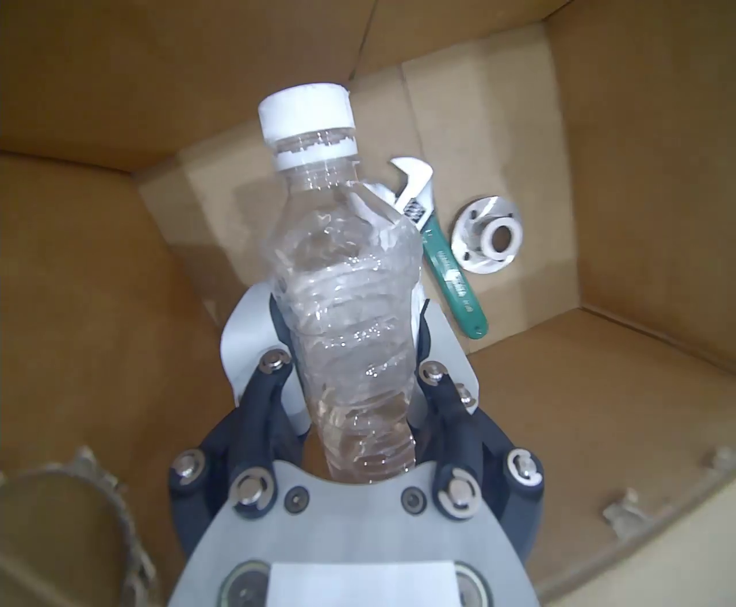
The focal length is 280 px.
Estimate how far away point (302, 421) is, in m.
0.098
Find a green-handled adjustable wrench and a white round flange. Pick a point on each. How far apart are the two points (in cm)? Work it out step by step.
Green-handled adjustable wrench: pixel (448, 271), depth ≈ 20.7 cm
White round flange: pixel (487, 235), depth ≈ 19.3 cm
Offset across the image ≈ 3.4 cm
Depth offset = 20.7 - 19.3 = 1.4 cm
Total distance = √(offset across the image² + depth offset²) = √(3.4² + 1.4²) = 3.7 cm
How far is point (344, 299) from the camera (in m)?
0.094
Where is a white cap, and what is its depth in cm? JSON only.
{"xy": [308, 114], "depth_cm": 8.0}
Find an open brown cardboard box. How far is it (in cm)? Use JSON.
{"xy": [633, 171], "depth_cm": 15.8}
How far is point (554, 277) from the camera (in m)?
0.232
